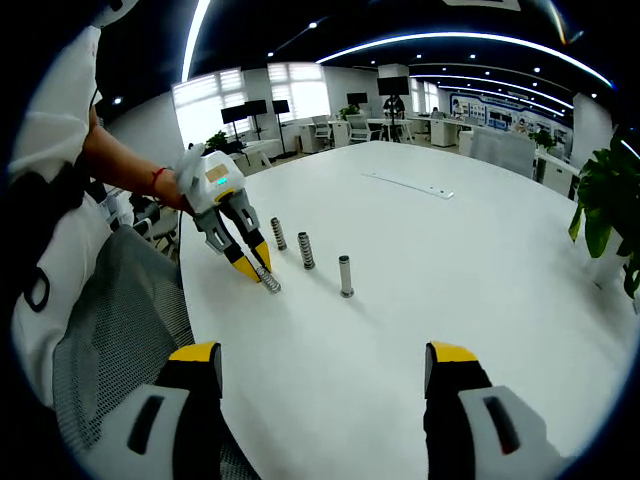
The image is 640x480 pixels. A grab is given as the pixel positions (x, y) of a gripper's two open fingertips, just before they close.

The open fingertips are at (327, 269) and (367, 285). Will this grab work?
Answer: Yes

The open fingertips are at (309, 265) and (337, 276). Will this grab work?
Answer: No

